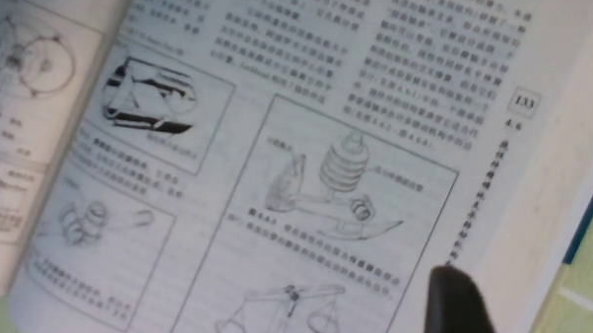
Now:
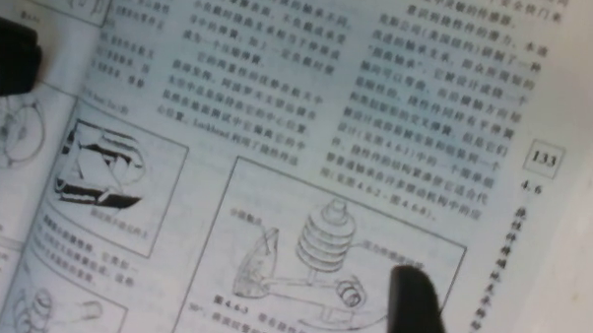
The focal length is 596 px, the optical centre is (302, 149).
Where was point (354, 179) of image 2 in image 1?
[370, 116]
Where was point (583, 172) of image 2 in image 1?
[554, 115]
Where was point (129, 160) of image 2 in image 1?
[183, 93]
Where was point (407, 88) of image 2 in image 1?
[417, 43]
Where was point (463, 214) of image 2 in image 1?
[457, 145]
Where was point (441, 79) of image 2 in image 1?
[446, 37]
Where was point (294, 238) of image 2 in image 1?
[317, 163]
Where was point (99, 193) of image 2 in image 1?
[155, 120]
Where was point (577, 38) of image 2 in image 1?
[555, 9]
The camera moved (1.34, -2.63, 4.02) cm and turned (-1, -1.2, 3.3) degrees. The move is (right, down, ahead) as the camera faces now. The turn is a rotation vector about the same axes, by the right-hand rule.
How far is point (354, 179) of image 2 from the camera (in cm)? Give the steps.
Match in image 1: (370, 116)
Lens distortion: small
Corrected for the turn = (370, 116) rotated by (1, 1.2, -3.3) degrees = (380, 101)
Shift in y = 101 - 179 = -78 px
Pixels from centre = 101 - 149 = -48 px
Depth = (focal length * move down - pixels from centre * move ahead) / shift = (596 * (-2.63) - (-48) * 4.02) / (-78) = (-1567.48 - (-192.96)) / (-78) = -1374.52 / (-78) = 17.6 cm
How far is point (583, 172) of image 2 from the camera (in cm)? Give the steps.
Match in image 1: (554, 115)
Lens distortion: small
Corrected for the turn = (554, 115) rotated by (1, 1.2, -3.3) degrees = (566, 89)
Shift in y = 89 - 172 = -83 px
Pixels from centre = 89 - 149 = -60 px
Depth = (focal length * move down - pixels from centre * move ahead) / shift = (596 * (-2.63) - (-60) * 4.02) / (-83) = (-1567.48 - (-241.2)) / (-83) = -1326.28 / (-83) = 16.0 cm
